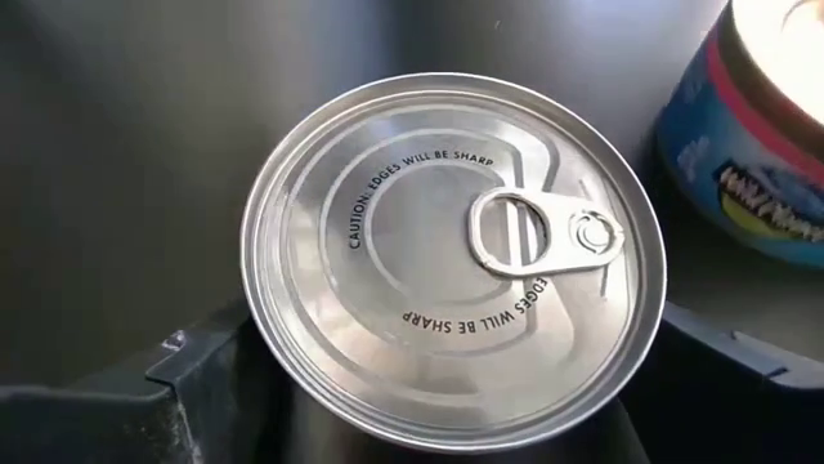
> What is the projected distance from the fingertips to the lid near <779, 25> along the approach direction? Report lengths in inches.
0.7 in
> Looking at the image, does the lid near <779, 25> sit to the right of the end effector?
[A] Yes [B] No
[A]
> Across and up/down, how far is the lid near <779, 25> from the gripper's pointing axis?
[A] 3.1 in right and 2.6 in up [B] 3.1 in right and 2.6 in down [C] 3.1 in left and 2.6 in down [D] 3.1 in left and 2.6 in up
[A]
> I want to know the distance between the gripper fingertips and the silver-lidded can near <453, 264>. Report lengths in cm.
3.0 cm
